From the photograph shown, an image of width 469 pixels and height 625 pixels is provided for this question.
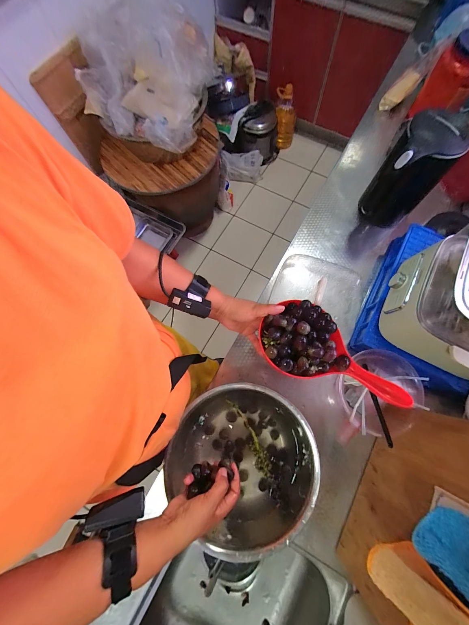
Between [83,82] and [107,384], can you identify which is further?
[83,82]

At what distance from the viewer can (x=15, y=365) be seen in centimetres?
16.8

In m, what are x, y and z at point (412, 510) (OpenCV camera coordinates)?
(0.304, 0.336, 0.377)

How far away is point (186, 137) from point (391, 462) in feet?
3.98

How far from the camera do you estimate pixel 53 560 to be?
0.28 metres

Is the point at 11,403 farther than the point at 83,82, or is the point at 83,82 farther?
the point at 83,82

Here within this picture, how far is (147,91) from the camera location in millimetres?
964

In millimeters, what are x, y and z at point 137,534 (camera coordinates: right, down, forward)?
(-127, 295, 316)

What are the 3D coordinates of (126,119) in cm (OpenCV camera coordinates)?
(-40.3, -73.5, 93.6)

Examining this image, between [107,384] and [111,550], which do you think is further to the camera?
[111,550]

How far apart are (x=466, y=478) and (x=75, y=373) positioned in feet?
1.78

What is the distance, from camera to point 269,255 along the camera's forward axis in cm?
169.5

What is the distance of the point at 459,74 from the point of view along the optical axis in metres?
0.59

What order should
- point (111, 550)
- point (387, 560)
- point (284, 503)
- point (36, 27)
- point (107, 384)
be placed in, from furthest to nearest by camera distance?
point (36, 27) > point (284, 503) > point (387, 560) > point (111, 550) > point (107, 384)

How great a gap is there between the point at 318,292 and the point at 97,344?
434 mm

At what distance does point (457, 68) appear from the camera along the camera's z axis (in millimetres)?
584

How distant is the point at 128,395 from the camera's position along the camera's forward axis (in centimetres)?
25.5

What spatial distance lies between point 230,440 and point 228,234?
1.49m

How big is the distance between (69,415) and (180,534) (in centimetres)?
25.9

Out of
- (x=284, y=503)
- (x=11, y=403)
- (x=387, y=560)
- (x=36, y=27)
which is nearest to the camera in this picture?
(x=11, y=403)

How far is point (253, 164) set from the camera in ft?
5.64

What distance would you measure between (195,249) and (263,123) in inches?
37.30

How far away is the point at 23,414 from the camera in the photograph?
0.17 meters
